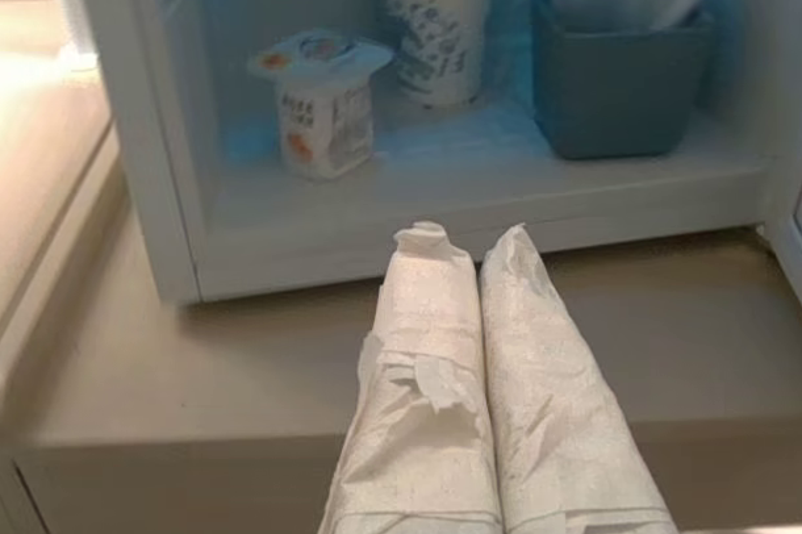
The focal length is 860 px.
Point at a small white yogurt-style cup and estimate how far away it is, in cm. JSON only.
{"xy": [321, 104], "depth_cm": 44.8}
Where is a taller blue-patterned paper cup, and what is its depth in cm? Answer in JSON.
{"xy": [437, 16], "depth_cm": 50.3}
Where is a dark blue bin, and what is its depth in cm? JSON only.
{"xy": [617, 72], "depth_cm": 44.5}
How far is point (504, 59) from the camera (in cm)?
54.0
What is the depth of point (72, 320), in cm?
47.2
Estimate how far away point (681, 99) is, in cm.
45.9
